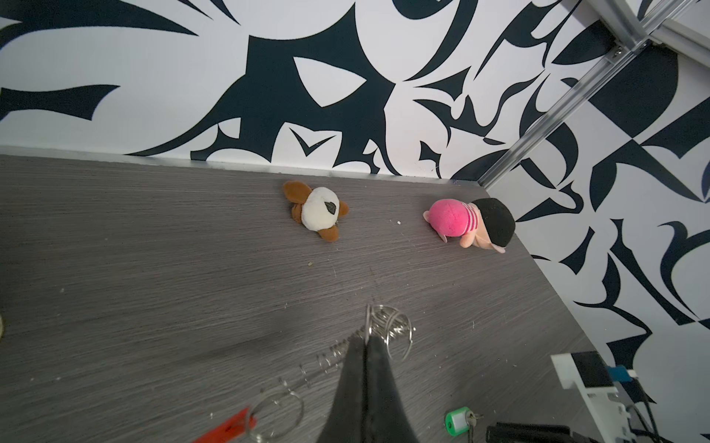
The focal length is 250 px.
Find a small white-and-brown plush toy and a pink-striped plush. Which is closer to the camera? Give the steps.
Small white-and-brown plush toy: at (316, 211), depth: about 37.8 cm
Pink-striped plush: at (452, 216), depth: about 48.8 cm
Depths: 37.8 < 48.8
Closer: small white-and-brown plush toy
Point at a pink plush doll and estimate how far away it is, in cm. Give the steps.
Pixel: (482, 222)
Opposite edges: (423, 214), (514, 228)
Span in pixels = sqrt((514 - 423)^2 + (228 - 214)^2) = 92 px
Actual span: about 18.6 cm
Depth = focal length * actual span / span in pixels = 250 * 18.6 / 92 = 50.5 cm
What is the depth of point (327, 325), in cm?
32.1
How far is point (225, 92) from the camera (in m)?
0.343
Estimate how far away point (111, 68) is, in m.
0.282
